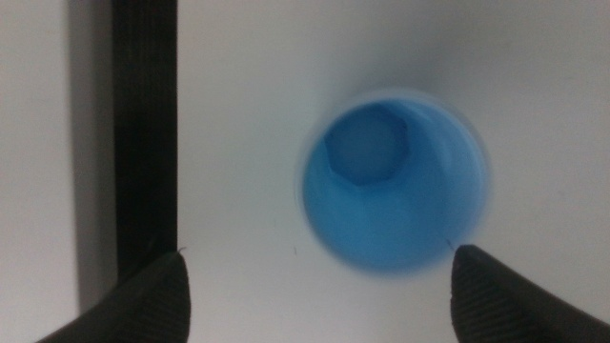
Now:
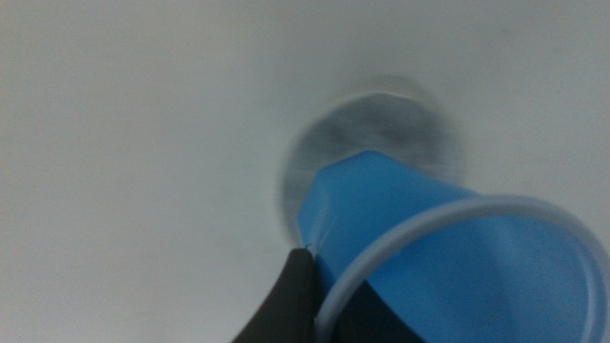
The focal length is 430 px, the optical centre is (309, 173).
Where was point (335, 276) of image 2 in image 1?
on the gripper
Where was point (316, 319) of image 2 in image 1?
on the gripper
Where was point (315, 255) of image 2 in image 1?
on the gripper
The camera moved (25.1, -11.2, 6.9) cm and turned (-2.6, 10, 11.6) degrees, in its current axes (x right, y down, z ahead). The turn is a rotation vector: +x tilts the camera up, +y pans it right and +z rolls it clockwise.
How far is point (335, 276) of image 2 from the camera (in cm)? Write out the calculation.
Same point in image 1: it moves with the camera, so can't triangulate
Estimated depth ≈ 9.7 cm
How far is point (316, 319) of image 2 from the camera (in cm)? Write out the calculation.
Same point in image 1: it moves with the camera, so can't triangulate
Estimated depth ≈ 8.8 cm
